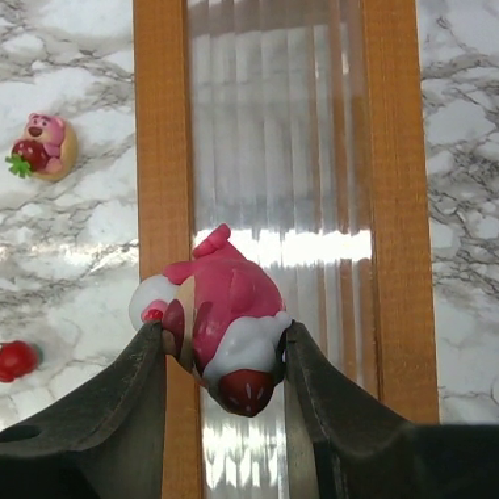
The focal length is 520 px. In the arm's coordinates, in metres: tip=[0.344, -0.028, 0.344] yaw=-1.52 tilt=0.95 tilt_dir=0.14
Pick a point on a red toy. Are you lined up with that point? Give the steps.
Red toy: at (17, 359)
Where the gripper would land if lowered straight down: (229, 330)
Gap right in the image ≈ -0.241 m
Gap up in the image ≈ -0.042 m
Image right, in the arm's axes = (cos(yaw), sin(yaw)) = (cos(-1.52), sin(-1.52)) = (0.051, -0.999)
Image up, in the arm's axes = (-sin(yaw), cos(yaw)) = (0.999, 0.051)
Move = gap right * image right + gap up * image up = -0.241 * (0.051, -0.999) + (-0.042) * (0.999, 0.051) = (-0.054, 0.239) m
Target = tip + move = (0.344, -0.028) + (-0.054, 0.239) = (0.290, 0.211) m
Length of the move = sqrt((-0.054)^2 + 0.239^2) = 0.245 m
Lined up (within 0.02 m)? 0.245 >= 0.02, so no
